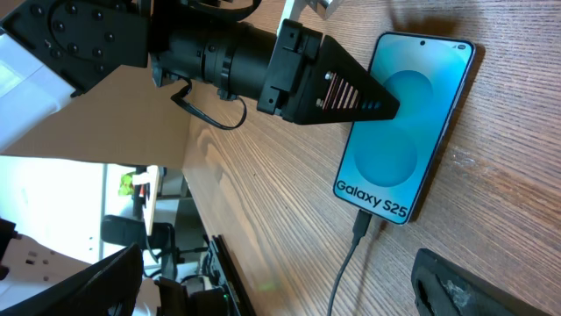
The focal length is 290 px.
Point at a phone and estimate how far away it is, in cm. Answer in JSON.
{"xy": [419, 64], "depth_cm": 21.0}
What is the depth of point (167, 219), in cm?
248.7
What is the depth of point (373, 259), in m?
0.262
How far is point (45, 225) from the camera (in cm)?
254.0
